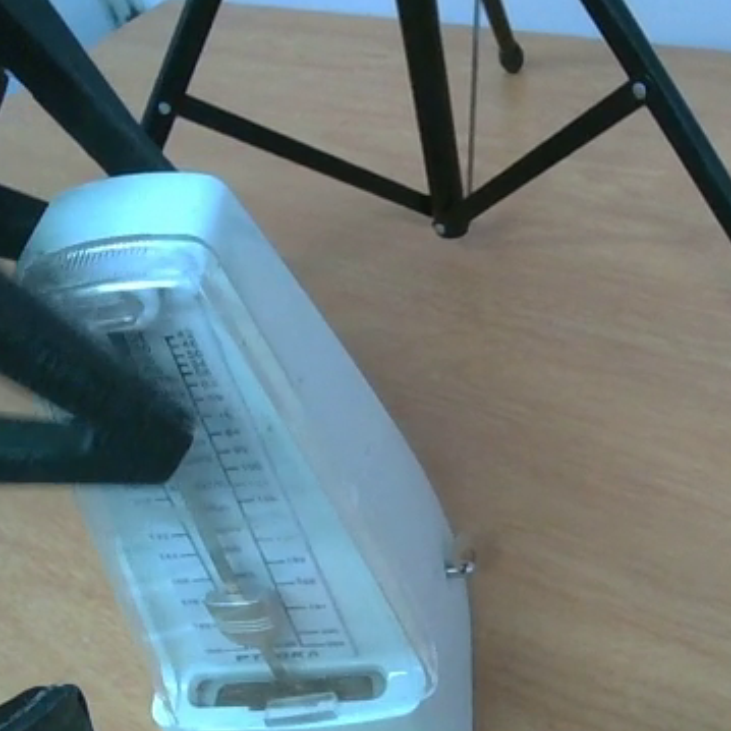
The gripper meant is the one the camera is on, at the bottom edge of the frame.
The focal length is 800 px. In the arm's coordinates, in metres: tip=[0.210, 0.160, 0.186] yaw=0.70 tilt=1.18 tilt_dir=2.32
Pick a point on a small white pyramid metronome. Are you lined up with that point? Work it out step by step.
Small white pyramid metronome: at (273, 575)
Spot straight below the gripper: below the image
Gap right in the image ≈ -0.054 m
Gap up in the image ≈ 0.071 m
Image right, in the arm's axes = (cos(yaw), sin(yaw)) = (cos(0.70), sin(0.70)) = (0.765, 0.644)
Image up, in the arm's axes = (-sin(yaw), cos(yaw)) = (-0.644, 0.765)
Move = gap right × image right + gap up × image up = -0.054 × (0.765, 0.644) + 0.071 × (-0.644, 0.765) = (-0.087, 0.020) m
Target = tip + move = (0.210, 0.160) + (-0.087, 0.020) = (0.123, 0.180) m
Length of the move = √((-0.087)² + 0.020²) = 0.089 m
Lined up (within 0.02 m)? 0.089 ≥ 0.02, so no
